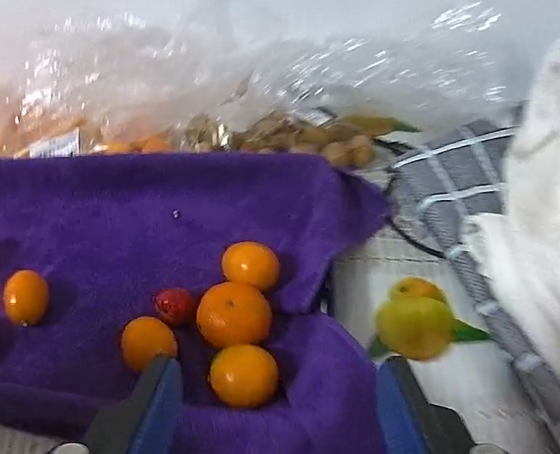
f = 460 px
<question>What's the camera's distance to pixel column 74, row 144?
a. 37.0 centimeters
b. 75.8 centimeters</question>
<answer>a.</answer>
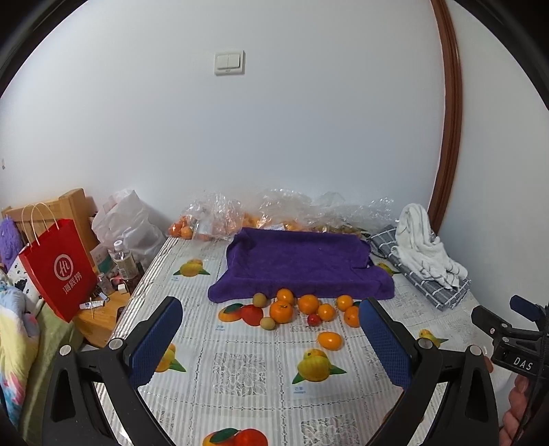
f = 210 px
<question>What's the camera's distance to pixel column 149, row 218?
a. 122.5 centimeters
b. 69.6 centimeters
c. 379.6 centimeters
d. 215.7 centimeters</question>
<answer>b.</answer>
